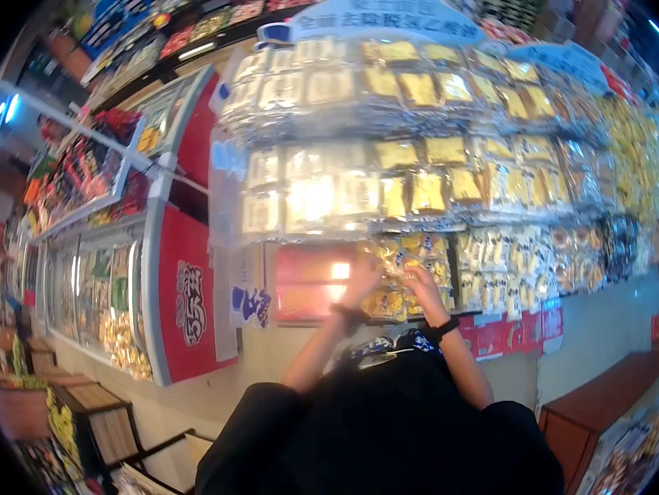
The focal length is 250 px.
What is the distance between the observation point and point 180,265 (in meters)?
1.032

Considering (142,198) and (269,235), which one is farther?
(142,198)

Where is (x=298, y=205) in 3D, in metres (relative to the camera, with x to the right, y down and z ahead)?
(-0.075, -0.103, 0.606)

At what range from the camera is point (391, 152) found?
60.4cm

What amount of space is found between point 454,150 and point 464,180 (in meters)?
0.084

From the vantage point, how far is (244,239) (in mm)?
603

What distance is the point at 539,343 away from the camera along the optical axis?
1194 millimetres

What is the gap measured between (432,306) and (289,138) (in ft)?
1.693

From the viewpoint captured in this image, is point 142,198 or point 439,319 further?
point 142,198

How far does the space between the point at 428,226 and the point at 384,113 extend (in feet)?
0.966

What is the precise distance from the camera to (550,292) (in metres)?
0.501

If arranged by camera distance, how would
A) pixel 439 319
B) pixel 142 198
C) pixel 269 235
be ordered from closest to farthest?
1. pixel 439 319
2. pixel 269 235
3. pixel 142 198

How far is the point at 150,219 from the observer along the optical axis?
883mm

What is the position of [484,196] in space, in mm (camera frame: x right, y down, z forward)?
(401, -132, 557)

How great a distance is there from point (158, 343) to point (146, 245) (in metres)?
0.405

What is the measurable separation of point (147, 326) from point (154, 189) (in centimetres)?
57.3

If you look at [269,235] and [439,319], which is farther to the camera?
[269,235]

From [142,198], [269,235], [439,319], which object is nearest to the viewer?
[439,319]

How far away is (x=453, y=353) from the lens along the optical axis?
16.36 inches

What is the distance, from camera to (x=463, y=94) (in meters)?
0.457

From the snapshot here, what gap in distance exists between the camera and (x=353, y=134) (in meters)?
0.579

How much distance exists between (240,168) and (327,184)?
0.244 meters

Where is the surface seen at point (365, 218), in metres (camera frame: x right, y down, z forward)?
(0.081, -0.066, 0.565)
